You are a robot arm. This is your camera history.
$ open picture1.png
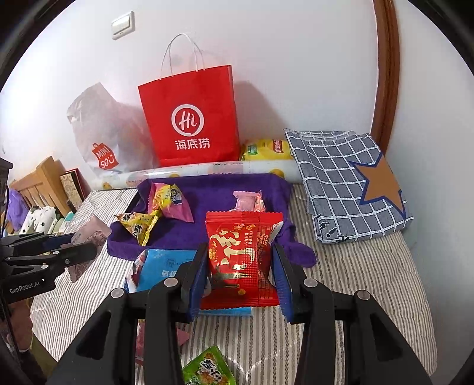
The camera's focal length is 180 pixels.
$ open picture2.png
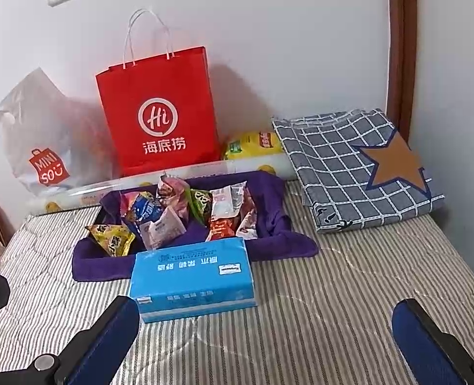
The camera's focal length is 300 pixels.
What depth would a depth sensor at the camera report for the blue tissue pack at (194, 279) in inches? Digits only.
13.7
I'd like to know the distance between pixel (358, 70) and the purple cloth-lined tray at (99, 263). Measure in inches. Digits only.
27.7
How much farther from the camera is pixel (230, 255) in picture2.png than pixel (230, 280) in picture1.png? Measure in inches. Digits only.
11.1
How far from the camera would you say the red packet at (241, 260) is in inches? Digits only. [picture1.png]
3.9
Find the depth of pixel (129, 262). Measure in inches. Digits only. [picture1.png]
11.5
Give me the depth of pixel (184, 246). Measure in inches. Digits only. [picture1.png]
12.3
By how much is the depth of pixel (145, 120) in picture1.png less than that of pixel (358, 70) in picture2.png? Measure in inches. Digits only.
7.5
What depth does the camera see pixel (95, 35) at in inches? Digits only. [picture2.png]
23.1
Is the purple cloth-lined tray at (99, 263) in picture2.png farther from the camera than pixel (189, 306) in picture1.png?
yes
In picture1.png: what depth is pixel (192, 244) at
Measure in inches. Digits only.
12.5
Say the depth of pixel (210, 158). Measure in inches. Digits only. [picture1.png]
18.0
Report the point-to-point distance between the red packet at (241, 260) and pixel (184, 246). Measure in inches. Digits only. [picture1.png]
9.6
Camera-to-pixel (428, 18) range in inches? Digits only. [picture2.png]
19.4
